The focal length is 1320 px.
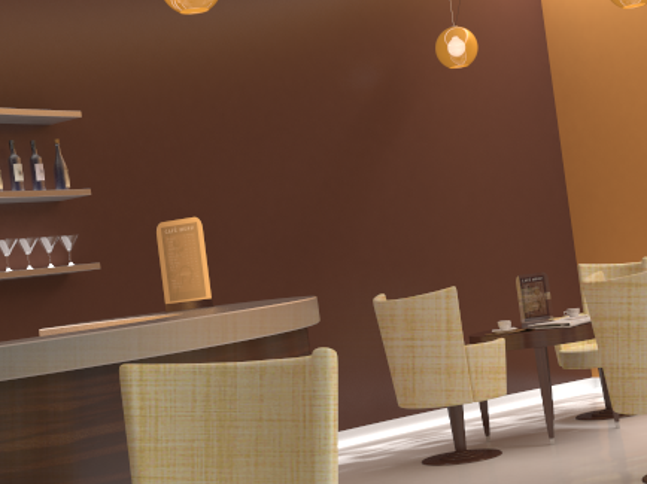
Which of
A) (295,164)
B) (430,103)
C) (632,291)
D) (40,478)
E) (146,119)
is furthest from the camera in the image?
(430,103)

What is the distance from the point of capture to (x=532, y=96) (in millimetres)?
10261

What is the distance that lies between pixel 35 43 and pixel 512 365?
435cm

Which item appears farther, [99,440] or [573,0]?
[573,0]

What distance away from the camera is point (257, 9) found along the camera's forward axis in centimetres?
896

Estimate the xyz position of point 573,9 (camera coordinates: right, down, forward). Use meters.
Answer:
(1.92, -1.78, 10.06)

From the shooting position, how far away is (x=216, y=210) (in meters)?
8.57

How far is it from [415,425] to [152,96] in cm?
308

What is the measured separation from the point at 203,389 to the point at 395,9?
662cm

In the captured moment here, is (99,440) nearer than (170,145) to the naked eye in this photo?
Yes

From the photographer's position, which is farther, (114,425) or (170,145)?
(170,145)

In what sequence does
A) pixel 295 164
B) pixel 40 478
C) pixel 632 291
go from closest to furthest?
pixel 40 478 → pixel 632 291 → pixel 295 164

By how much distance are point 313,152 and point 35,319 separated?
2528mm

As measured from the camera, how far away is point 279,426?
3.32 meters

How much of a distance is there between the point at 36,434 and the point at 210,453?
0.71 metres

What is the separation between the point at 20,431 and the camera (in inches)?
152

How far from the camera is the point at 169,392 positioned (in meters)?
3.45

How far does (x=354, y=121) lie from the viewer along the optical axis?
9.36m

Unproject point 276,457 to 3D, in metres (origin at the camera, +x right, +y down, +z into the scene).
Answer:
(-0.12, 0.54, 3.32)

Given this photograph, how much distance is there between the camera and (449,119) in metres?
9.83

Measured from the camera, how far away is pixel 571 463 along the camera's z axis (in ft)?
23.1

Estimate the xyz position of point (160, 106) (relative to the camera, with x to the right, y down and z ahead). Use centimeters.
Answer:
(-102, -85, 834)

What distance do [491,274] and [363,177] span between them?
1322mm
